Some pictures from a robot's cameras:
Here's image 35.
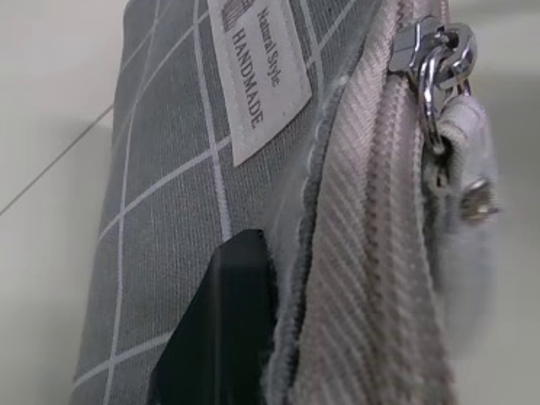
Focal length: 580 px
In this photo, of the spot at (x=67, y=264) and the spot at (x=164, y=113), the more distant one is the spot at (x=67, y=264).
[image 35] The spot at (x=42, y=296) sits 19 centimetres from the camera.
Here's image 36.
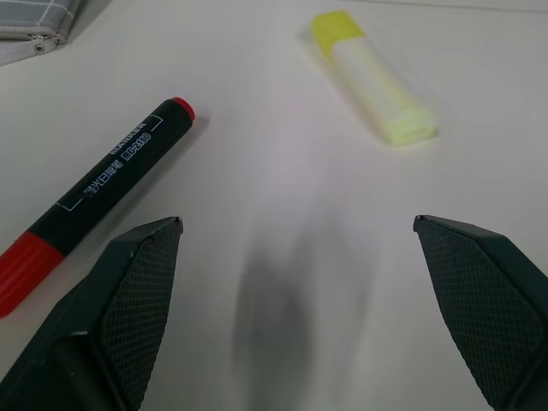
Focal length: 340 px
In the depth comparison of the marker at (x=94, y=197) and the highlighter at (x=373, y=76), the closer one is the marker.
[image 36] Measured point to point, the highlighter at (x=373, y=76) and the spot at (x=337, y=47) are 3 centimetres apart.
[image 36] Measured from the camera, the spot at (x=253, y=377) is 12 centimetres away.
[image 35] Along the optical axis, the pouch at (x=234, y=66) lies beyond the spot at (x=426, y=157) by 6 centimetres.
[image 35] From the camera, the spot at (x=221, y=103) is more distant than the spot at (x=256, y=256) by 5 centimetres.
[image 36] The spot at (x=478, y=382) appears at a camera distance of 7 centimetres.
